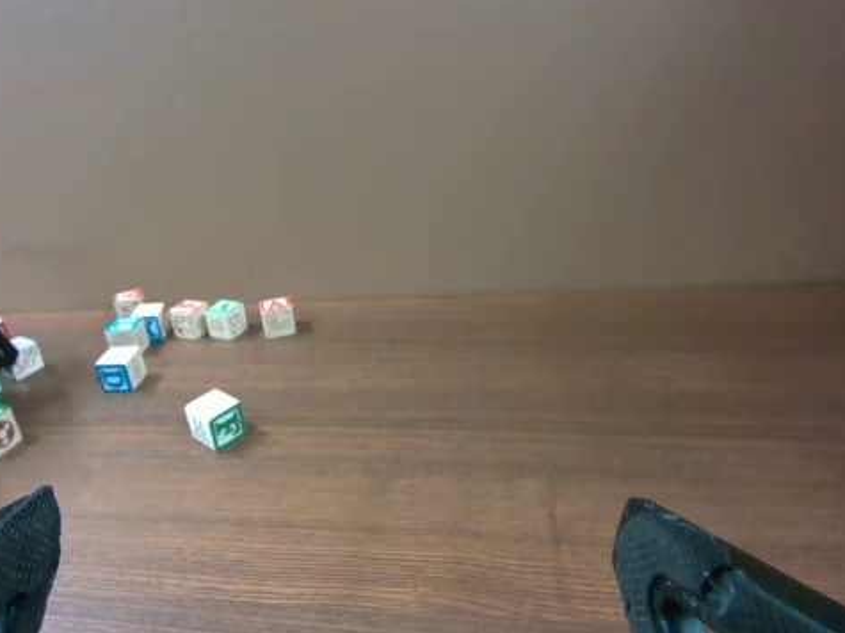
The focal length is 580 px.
Q1. With the gripper camera fixed, should the bird-marked cube at (120, 367) be shifted right or left to centre it horizontally?
A1. right

Q2. Is the bird-marked cube at (120, 367) more than 10cm in width?
A2. Nope.

